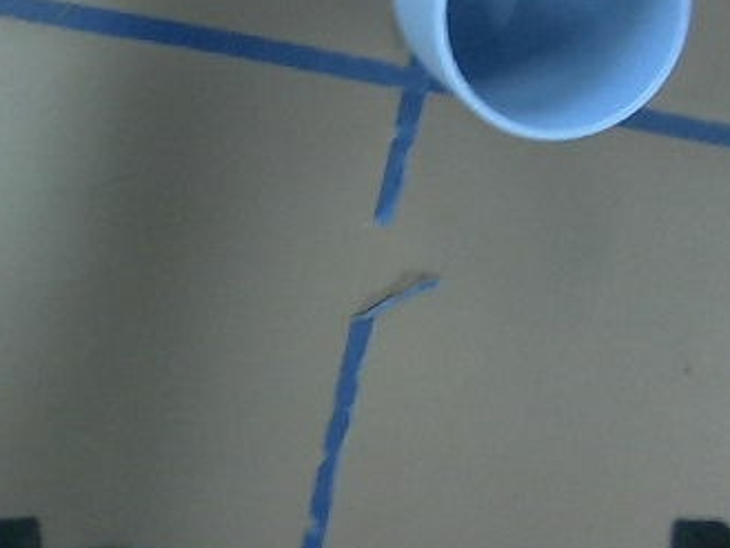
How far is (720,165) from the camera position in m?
0.464

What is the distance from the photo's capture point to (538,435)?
50.2 cm

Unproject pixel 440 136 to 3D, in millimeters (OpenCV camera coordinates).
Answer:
(32, -59, 439)

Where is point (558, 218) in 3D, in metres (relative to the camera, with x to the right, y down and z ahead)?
(0.085, -0.025, 0.462)

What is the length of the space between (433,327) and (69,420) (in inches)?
6.69

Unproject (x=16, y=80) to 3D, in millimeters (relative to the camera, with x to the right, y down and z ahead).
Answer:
(-142, -78, 403)

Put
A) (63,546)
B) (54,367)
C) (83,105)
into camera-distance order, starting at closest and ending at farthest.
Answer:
(83,105) < (54,367) < (63,546)

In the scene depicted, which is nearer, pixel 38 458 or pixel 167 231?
pixel 167 231

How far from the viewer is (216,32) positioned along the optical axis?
408 mm

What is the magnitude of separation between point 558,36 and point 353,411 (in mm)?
194

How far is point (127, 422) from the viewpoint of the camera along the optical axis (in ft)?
1.537

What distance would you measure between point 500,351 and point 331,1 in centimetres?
17.9

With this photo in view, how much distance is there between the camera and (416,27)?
0.363 meters

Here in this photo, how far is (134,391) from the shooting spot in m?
0.463

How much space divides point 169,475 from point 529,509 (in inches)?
6.82

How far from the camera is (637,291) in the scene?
48.1 cm

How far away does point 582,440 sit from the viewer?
1.661 feet

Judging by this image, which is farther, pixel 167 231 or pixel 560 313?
pixel 560 313

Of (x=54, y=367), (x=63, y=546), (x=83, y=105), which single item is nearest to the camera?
(x=83, y=105)

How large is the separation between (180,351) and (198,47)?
0.137m

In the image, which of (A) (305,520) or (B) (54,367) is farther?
(A) (305,520)

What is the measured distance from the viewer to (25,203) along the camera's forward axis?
1.388 ft

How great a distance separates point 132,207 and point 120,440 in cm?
11.2
